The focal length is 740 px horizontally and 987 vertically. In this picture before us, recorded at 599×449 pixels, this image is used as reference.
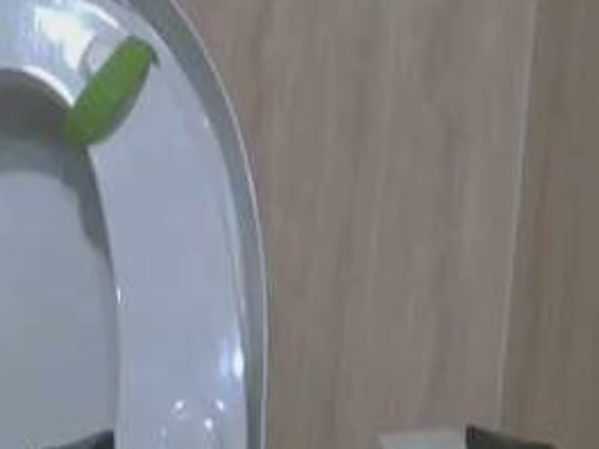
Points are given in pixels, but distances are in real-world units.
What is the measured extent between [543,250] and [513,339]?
0.262 feet

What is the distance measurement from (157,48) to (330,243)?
0.309 metres

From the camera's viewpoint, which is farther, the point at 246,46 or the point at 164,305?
the point at 246,46

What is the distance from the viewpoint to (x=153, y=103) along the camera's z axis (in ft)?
1.655

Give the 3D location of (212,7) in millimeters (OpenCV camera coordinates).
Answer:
(-96, -176, 795)

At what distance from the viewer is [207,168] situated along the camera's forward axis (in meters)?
0.499

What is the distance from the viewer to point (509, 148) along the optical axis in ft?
2.690

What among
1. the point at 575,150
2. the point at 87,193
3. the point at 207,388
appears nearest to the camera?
the point at 207,388

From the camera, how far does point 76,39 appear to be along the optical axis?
0.513 meters

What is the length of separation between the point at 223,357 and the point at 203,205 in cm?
8.0

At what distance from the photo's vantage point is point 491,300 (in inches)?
31.25

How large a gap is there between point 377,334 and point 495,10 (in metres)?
0.306

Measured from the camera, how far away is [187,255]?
474 mm

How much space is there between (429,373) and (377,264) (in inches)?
3.95

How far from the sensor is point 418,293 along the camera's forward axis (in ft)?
2.574

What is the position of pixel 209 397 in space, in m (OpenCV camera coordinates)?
(-0.055, 0.079, 0.444)

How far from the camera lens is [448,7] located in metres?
0.829

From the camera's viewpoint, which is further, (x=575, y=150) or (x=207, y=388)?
(x=575, y=150)

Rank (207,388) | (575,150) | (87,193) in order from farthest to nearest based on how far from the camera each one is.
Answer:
(575,150) → (87,193) → (207,388)

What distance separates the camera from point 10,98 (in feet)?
1.661

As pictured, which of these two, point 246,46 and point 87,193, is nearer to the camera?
point 87,193

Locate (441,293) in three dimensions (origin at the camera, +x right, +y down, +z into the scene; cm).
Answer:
(14.8, 5.5, 78.8)

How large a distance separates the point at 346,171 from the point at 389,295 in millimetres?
109
